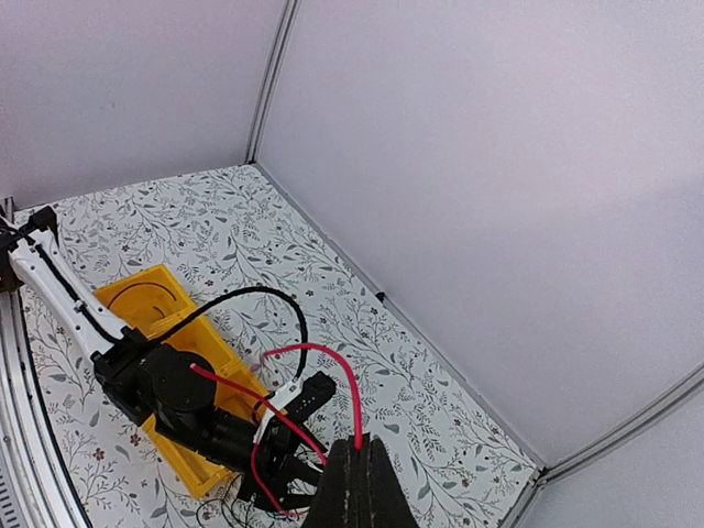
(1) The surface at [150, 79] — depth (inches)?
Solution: Roughly 29.5in.
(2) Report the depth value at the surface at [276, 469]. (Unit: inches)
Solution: It's 12.1in away.
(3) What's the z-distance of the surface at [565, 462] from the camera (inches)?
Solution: That's 24.1in.
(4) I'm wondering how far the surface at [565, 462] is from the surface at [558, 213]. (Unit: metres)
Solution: About 0.507m.
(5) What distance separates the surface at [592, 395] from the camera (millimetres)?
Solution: I'd say 562mm.
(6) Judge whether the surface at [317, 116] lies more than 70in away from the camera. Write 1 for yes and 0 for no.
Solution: 0
